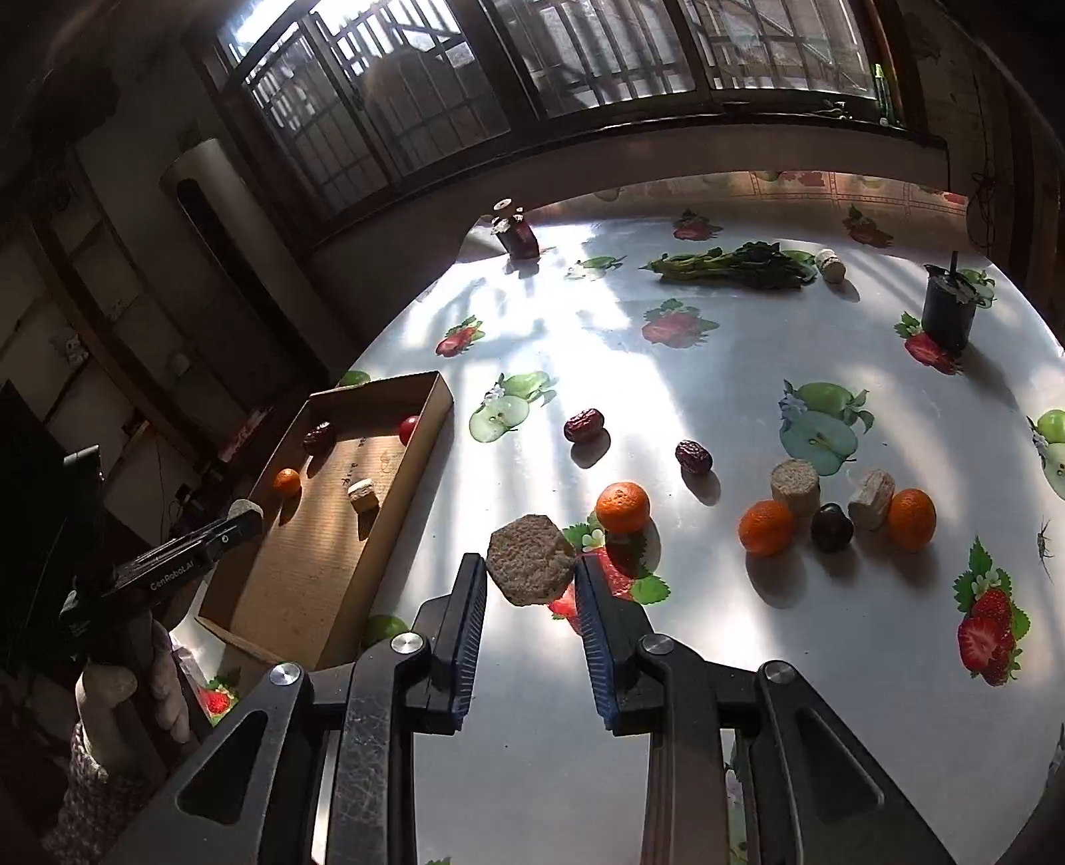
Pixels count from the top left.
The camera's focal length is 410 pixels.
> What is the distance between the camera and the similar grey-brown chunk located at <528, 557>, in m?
About 0.118 metres from the camera.
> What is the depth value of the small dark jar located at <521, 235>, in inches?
Somewhere near 23.7 inches.
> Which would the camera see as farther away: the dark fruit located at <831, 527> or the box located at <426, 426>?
The box is more distant.
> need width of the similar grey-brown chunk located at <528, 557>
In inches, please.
1.0 inches, roughly.
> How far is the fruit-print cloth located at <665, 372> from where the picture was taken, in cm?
It's about 32.2 centimetres away.
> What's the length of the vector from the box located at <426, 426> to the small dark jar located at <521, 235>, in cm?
Approximately 42.8 centimetres.
